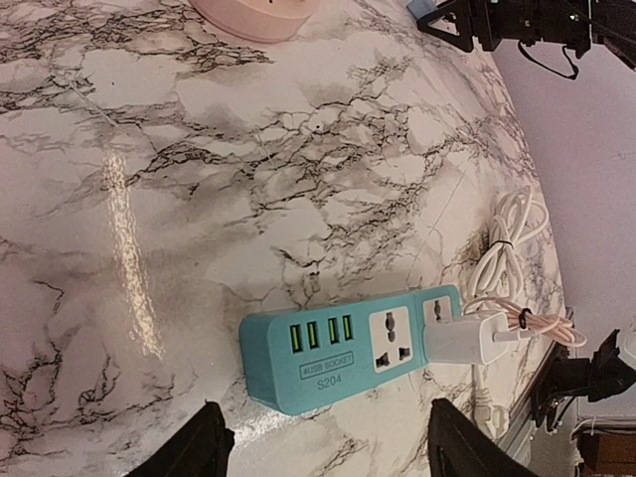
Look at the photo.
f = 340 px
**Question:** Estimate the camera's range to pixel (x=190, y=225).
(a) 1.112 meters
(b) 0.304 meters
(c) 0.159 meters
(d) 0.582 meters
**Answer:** c

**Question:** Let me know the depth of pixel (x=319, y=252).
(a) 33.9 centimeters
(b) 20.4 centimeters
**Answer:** b

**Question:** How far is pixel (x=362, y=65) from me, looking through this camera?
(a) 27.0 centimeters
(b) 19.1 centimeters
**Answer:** a

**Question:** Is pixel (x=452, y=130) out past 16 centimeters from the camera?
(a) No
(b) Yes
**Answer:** b

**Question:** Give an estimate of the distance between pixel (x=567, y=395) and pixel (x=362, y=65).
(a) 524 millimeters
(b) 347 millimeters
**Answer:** a

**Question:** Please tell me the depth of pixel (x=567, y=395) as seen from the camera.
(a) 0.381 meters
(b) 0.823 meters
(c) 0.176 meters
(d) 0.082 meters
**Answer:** a

